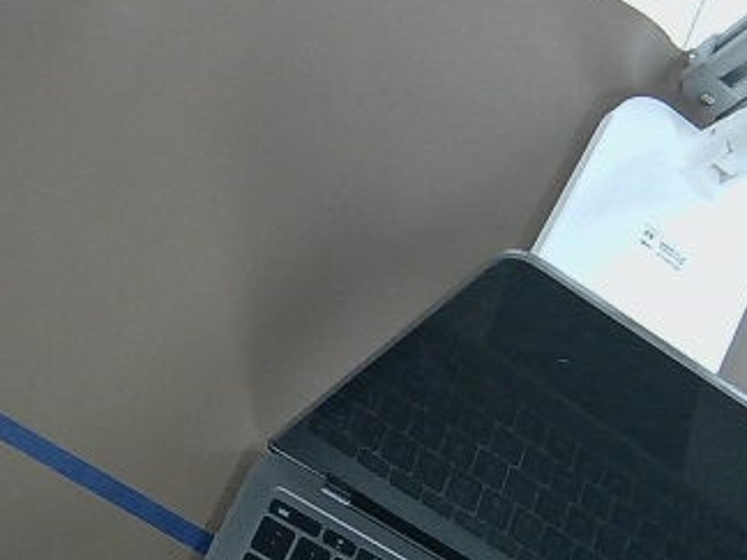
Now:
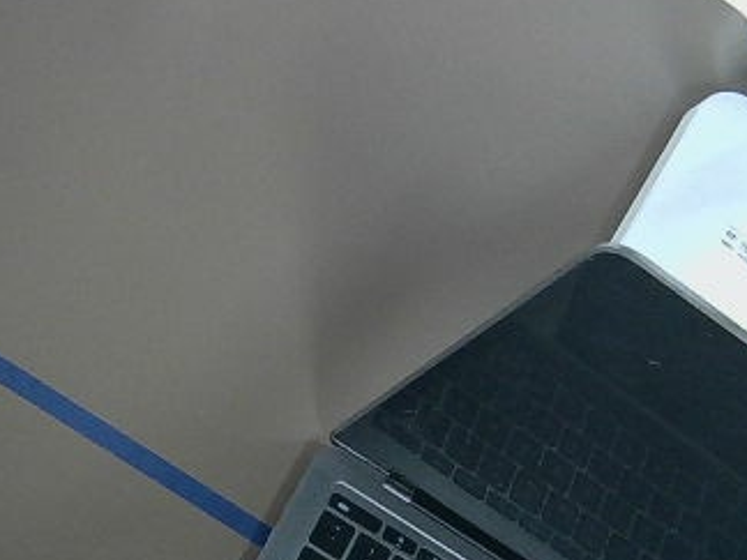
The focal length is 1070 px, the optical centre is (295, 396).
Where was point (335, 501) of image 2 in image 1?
[275, 507]
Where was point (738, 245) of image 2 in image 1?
[657, 244]
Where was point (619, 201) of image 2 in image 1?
[542, 204]
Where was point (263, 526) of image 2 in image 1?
[205, 534]
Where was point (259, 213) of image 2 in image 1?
[191, 228]
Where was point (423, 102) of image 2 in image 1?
[347, 115]
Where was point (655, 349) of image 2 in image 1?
[565, 348]
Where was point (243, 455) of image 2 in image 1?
[183, 465]
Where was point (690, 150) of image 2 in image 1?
[608, 154]
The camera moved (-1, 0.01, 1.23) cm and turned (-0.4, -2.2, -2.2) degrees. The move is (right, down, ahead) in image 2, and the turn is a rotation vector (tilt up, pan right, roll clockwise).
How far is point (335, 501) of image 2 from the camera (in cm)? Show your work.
In image 1: (275, 507)
Lens distortion: small
With the camera's turn undone = (275, 507) rotated by (0.4, 2.2, 2.2) degrees = (312, 499)
Parallax in x = 312 − 335 = -23 px
Pixels from centre = 312 − 295 = 17 px
Depth = (focal length × move right − pixels from centre × move ahead) ÷ parallax = (1070 × (-1) − 17 × 1.23) ÷ (-23) = (-1070 − 20.91) ÷ (-23) = -1090.91 ÷ (-23) = 47.4 cm
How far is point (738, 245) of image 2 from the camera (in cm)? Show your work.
In image 1: (657, 244)
Lens distortion: small
With the camera's turn undone = (657, 244) rotated by (0.4, 2.2, 2.2) degrees = (710, 249)
Parallax in x = 710 − 738 = -28 px
Pixels from centre = 710 − 295 = 415 px
Depth = (focal length × move right − pixels from centre × move ahead) ÷ parallax = (1070 × (-1) − 415 × 1.23) ÷ (-28) = (-1070 − 510.45) ÷ (-28) = -1580.45 ÷ (-28) = 56.4 cm
